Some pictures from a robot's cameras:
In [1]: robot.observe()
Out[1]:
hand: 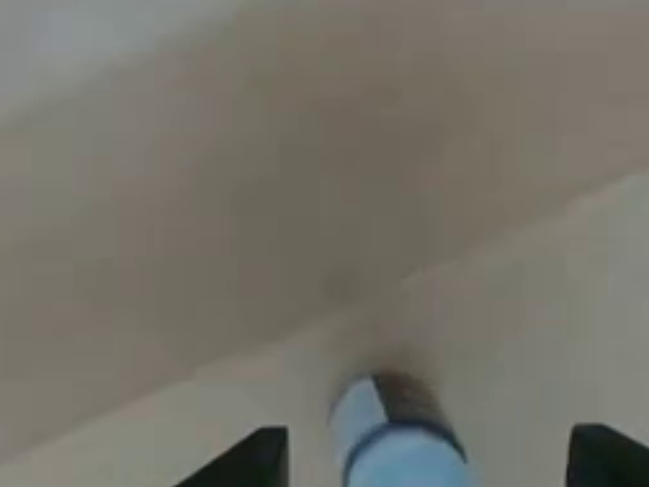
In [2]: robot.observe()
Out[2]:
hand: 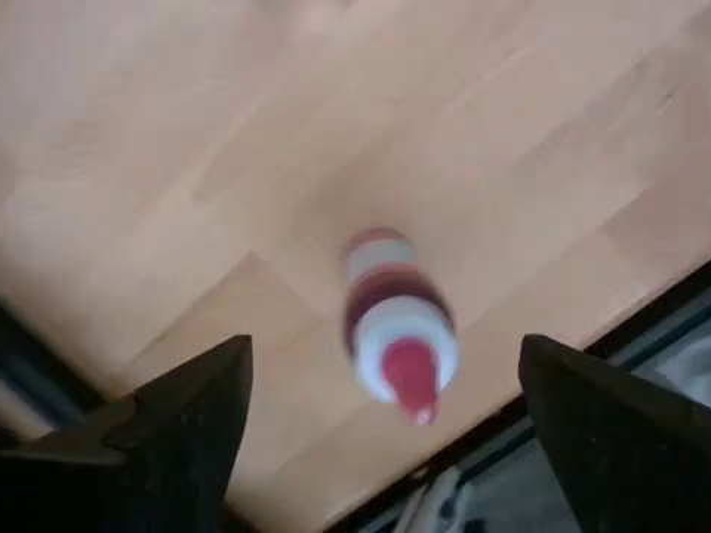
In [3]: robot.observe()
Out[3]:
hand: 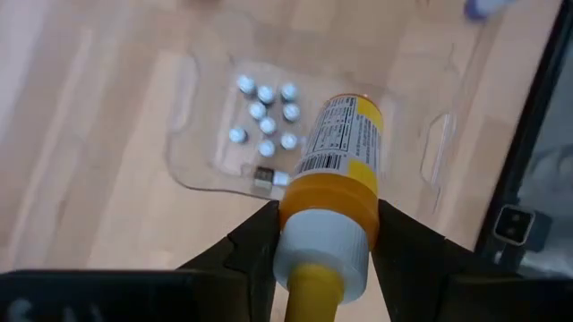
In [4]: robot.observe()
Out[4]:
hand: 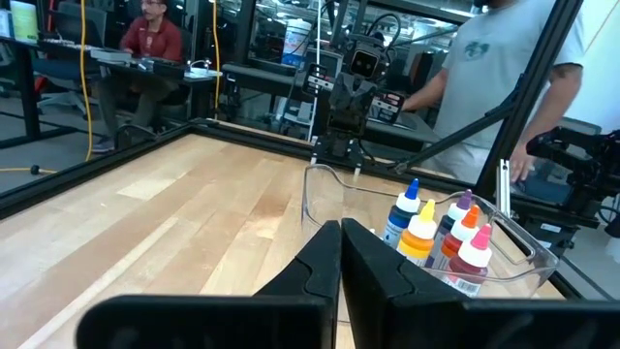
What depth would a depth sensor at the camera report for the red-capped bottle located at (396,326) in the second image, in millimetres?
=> 155
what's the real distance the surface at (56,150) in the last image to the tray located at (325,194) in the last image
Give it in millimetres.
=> 2671
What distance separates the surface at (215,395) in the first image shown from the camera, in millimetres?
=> 149
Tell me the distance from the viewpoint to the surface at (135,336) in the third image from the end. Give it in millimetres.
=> 238
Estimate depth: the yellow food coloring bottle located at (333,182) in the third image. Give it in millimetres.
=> 90
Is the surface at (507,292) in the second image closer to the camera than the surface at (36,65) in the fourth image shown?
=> Yes.
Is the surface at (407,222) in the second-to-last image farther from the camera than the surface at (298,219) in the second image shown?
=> No.
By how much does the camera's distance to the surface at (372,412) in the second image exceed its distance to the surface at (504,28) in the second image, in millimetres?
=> 52
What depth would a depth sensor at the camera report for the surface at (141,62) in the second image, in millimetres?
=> 201
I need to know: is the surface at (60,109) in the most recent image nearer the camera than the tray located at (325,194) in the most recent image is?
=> No.
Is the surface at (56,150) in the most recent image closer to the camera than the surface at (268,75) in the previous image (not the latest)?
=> No.
